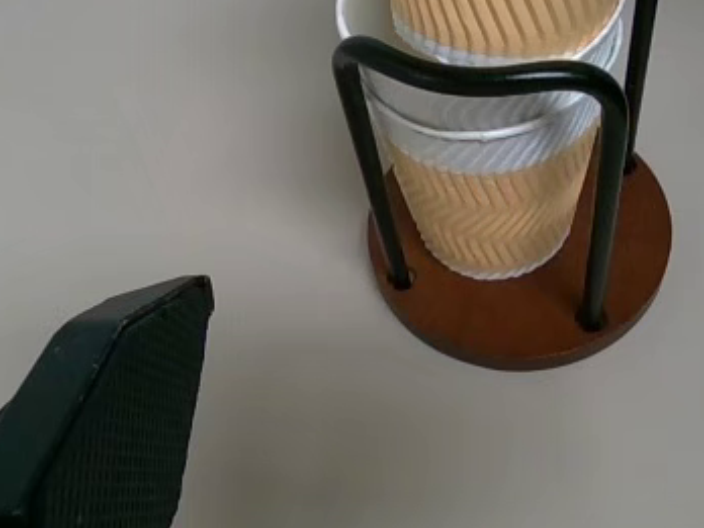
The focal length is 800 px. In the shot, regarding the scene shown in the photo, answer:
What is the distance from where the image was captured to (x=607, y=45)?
17.5 centimetres

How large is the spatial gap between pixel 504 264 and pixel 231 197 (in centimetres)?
10.6

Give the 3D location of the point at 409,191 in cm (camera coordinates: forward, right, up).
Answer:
(23.1, 1.7, 2.1)

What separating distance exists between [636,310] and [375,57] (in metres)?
0.131

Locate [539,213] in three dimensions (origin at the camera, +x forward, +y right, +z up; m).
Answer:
(0.222, 0.053, 0.014)

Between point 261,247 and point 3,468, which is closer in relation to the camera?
point 3,468

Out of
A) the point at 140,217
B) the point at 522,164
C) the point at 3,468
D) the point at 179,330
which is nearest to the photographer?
the point at 3,468

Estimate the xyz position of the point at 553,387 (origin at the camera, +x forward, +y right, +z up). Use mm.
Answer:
(247, 62, -38)

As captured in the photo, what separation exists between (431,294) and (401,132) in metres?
0.074

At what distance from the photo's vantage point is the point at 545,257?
0.826 feet

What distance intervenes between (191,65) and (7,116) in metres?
0.081

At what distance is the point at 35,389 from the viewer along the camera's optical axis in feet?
0.239

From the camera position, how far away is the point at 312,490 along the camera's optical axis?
0.236m

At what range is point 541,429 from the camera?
242 millimetres

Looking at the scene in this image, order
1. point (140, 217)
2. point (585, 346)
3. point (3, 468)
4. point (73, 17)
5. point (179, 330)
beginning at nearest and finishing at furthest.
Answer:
point (3, 468) < point (179, 330) < point (585, 346) < point (140, 217) < point (73, 17)

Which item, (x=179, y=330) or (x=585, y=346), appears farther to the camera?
(x=585, y=346)

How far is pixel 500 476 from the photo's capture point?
236mm

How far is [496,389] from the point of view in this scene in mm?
250

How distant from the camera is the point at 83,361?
0.075 m

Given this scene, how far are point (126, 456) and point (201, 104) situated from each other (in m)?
0.259

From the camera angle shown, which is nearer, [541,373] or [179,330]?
[179,330]

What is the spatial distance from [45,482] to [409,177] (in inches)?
6.58

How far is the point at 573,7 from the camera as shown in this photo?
15.9 centimetres
